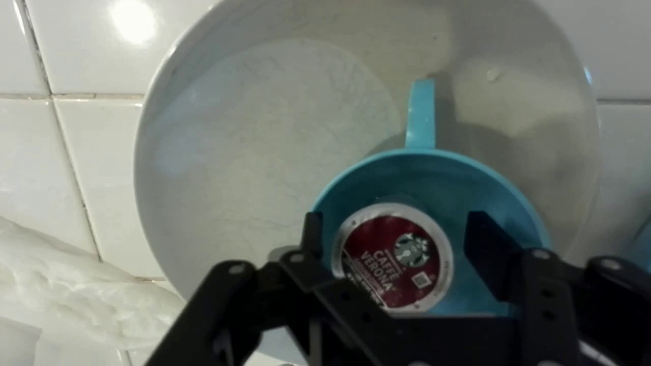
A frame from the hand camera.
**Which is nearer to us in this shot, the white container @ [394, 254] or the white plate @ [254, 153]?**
the white container

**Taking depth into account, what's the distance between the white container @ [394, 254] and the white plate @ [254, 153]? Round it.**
8 cm

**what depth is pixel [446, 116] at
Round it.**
18 cm

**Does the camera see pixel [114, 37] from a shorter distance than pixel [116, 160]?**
yes

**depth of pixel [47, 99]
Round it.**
18 cm

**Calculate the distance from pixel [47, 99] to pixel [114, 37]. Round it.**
5 cm

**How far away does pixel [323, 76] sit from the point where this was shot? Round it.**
17 cm

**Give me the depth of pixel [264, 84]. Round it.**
17 cm

